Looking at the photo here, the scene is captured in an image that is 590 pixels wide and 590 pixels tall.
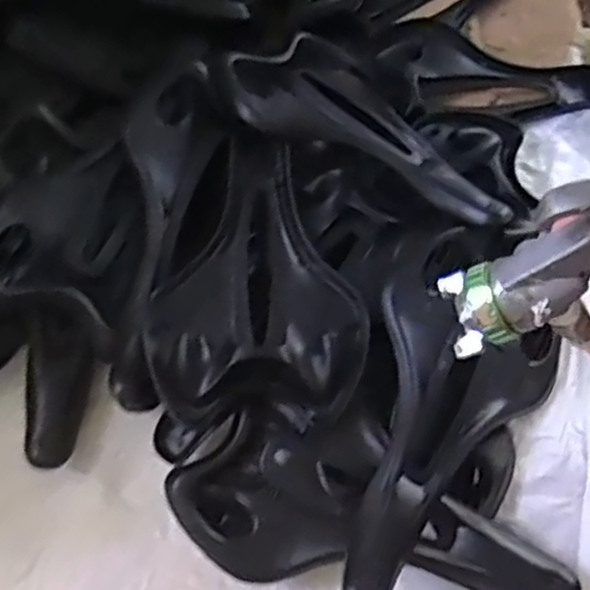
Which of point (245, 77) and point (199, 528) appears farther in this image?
point (245, 77)

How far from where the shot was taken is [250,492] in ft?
1.697

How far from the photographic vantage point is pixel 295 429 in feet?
1.734

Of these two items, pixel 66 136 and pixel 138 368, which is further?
pixel 66 136

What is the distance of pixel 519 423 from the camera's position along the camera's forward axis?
0.553m

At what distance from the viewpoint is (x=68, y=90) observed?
1.988ft

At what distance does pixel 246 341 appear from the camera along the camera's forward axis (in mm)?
526

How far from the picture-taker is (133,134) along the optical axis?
56.8 cm

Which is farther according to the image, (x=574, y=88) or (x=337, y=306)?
(x=574, y=88)

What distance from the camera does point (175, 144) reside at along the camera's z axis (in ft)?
1.894

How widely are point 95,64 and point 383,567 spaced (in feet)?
1.422

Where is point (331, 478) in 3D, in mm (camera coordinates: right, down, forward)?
(25, 120, 517)

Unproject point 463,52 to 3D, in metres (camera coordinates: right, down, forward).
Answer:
(0.149, -0.213, 0.638)

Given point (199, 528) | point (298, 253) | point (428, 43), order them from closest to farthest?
point (199, 528)
point (298, 253)
point (428, 43)

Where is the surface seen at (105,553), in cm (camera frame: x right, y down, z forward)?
(-12.8, 17.5, 55.5)

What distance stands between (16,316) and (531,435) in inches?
14.96

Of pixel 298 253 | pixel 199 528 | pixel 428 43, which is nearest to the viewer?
pixel 199 528

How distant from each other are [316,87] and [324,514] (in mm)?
325

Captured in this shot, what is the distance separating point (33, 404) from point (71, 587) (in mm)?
126

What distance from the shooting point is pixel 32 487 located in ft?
1.867

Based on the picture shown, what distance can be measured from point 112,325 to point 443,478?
0.820ft

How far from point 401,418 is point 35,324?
10.62 inches

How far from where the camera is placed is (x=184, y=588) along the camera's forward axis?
54.3 cm
